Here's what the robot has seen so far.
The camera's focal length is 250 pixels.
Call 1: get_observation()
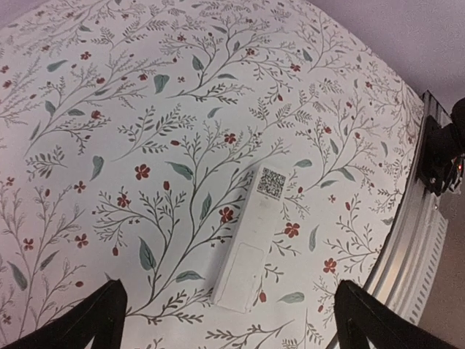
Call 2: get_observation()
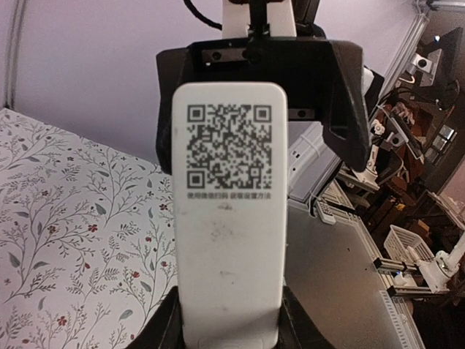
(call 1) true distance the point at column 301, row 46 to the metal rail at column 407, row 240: 14.2 inches
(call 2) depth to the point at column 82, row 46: 19.6 inches
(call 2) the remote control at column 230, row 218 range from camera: 2.9 inches
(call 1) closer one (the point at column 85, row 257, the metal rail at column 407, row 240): the point at column 85, row 257
